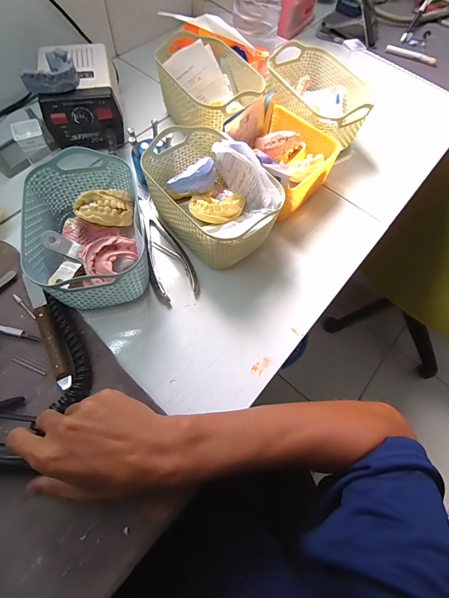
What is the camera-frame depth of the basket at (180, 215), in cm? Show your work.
Opposite edges: (151, 143), (265, 240)
Actual size across the view ≈ 19.6 cm
Size in the image = sqrt((265 - 151)^2 + (240 - 143)^2) = 150 px
Focal length ≈ 300 px
Depth = focal length * actual size / size in the image = 300 * 19.6 / 150 = 39.2 cm
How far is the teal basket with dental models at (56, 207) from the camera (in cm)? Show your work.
Opposite edges: (84, 147), (84, 310)
Actual size across the view ≈ 19.7 cm
Size in the image = 310 - 147 = 163 px
Depth = focal length * actual size / size in the image = 300 * 19.7 / 163 = 36.3 cm
